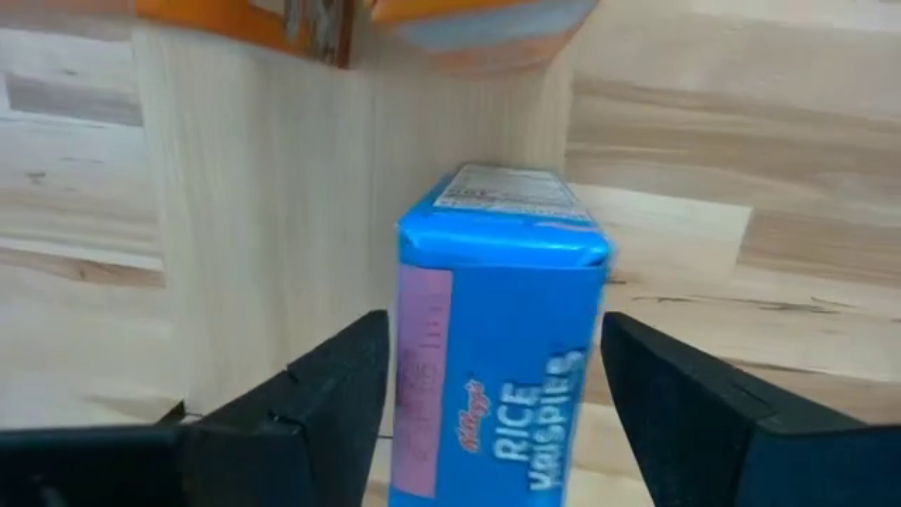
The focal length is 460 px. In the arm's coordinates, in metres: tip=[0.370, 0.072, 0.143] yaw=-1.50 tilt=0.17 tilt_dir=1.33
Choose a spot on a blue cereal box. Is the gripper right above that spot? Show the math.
Blue cereal box: at (501, 368)
Going straight down, the gripper lands at: (504, 331)
Error right in the picture: about 0.001 m
Error up in the picture: about -0.002 m
Picture right, in the arm's axes = (cos(yaw), sin(yaw)) = (cos(-1.50), sin(-1.50)) = (0.071, -0.997)
Picture up, in the arm's axes = (-sin(yaw), cos(yaw)) = (0.997, 0.071)
Move = error right * picture right + error up * picture up = 0.001 * (0.071, -0.997) + (-0.002) * (0.997, 0.071) = (-0.002, -0.001) m
Goal = tip + move = (0.370, 0.072) + (-0.002, -0.001) = (0.368, 0.071) m
Distance to move = sqrt((-0.002)^2 + (-0.001)^2) = 0.002 m
Lined up (within 0.02 m)? 0.002 < 0.02, so yes
